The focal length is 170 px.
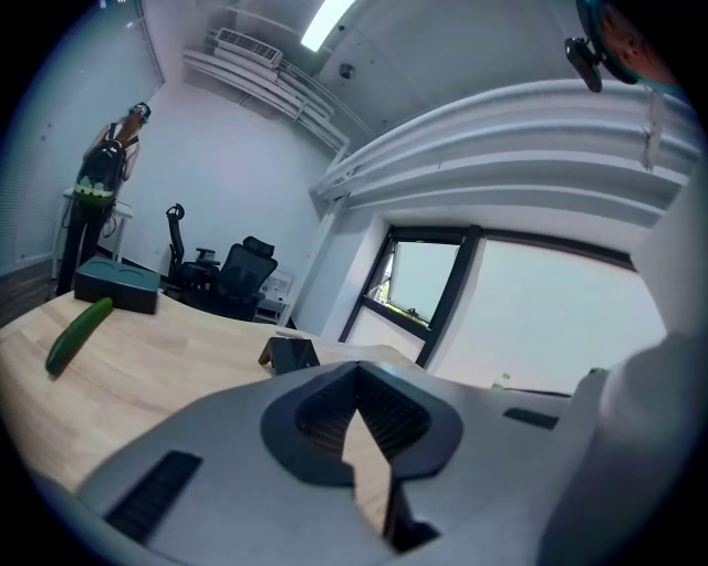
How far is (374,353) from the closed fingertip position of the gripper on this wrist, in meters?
0.735

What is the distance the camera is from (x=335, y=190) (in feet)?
6.112

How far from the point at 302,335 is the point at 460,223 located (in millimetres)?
1299

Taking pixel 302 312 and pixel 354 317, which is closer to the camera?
pixel 354 317

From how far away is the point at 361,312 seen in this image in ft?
5.692

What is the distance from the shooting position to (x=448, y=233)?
1.199 meters

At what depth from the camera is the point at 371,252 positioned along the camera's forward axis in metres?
1.677

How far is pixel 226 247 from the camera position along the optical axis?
5.736 ft

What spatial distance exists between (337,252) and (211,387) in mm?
1777

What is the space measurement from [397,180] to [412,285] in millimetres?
985

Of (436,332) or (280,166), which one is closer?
(436,332)

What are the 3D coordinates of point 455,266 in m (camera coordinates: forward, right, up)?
(1.056, 0.702, 0.099)

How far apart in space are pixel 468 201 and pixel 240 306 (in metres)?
1.956

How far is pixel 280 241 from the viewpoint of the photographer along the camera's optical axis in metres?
2.114

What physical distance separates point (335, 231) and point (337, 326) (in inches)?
49.22

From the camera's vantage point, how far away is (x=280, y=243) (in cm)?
211.9

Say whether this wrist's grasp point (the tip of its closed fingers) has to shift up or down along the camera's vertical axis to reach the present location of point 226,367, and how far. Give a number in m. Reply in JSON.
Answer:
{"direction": "down", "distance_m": 0.135}

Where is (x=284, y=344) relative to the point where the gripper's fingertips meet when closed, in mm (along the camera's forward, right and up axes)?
(241, -165, -91)

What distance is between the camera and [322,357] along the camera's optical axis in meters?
0.539

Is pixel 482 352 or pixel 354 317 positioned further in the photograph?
pixel 354 317

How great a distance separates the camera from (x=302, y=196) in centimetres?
212.5

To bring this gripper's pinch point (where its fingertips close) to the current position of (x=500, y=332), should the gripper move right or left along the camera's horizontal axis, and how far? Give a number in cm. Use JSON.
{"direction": "right", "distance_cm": 87.1}

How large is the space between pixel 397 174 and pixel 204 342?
1459mm

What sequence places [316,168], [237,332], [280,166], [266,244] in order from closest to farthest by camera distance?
[237,332], [266,244], [280,166], [316,168]

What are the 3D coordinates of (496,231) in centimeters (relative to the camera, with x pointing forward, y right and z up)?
(92.7, 98.1, 34.4)

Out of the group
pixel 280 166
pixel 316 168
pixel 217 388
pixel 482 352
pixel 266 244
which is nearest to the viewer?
pixel 217 388

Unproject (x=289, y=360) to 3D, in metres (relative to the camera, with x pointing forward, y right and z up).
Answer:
(0.326, -0.140, -0.172)
